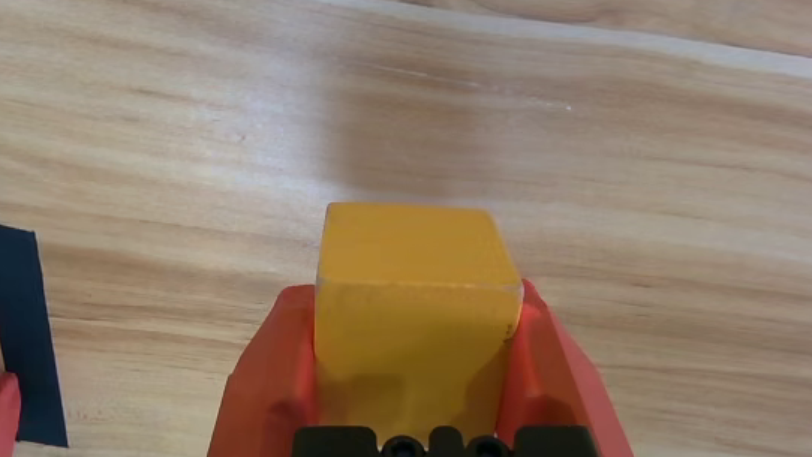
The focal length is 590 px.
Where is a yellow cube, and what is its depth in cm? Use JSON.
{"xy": [417, 282], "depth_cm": 11.4}
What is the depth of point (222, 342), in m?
0.22
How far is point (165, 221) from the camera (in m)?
0.20
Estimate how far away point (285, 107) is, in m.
0.18
